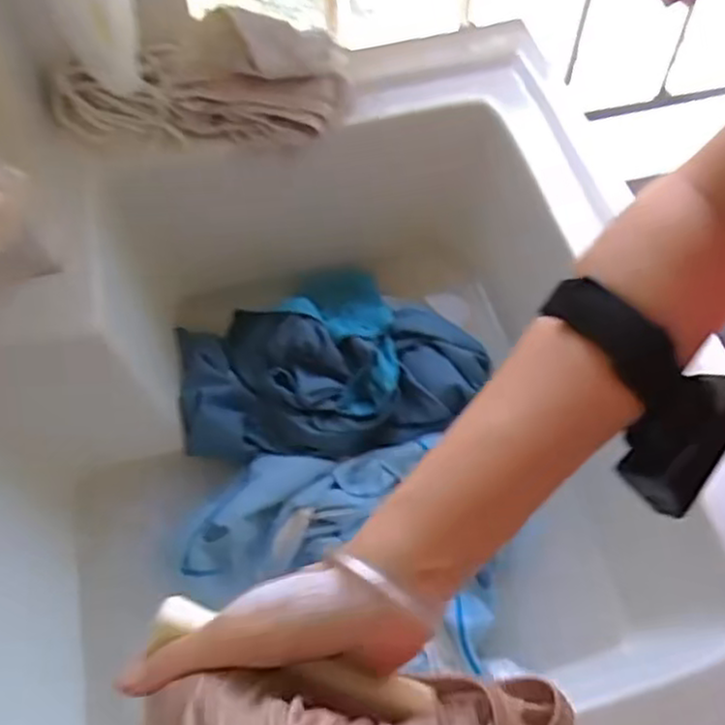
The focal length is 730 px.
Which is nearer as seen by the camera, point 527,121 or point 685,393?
point 685,393

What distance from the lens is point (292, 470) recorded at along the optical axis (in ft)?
1.92

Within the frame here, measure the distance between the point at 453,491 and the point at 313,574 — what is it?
0.07m

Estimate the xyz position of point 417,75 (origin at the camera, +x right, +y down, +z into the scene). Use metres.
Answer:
(0.047, -0.244, 0.609)

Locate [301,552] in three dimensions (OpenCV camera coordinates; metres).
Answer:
(-0.045, 0.141, 0.553)

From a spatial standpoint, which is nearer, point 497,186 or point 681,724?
point 681,724

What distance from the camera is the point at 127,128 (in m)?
0.58

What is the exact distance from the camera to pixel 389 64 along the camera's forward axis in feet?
1.98

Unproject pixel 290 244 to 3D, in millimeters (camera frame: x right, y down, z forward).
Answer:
(-67, -111, 682)

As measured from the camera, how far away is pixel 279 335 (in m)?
0.60

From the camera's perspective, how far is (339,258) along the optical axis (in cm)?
71.3

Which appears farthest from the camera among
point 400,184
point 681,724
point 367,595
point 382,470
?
point 400,184

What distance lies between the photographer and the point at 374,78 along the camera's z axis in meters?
0.60

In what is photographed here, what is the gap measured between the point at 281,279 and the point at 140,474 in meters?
0.23

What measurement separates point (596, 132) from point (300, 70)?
472mm

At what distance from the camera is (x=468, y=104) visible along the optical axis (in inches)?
24.09

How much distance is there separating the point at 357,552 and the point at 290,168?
0.41 m

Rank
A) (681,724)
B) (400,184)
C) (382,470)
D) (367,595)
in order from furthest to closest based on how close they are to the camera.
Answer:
(400,184), (382,470), (681,724), (367,595)

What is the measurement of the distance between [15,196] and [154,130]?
0.33 metres

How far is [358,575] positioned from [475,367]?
33.1cm

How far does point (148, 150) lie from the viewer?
22.68 inches

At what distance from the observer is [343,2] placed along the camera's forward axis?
2.233 feet

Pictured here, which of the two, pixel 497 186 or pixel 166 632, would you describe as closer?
pixel 166 632
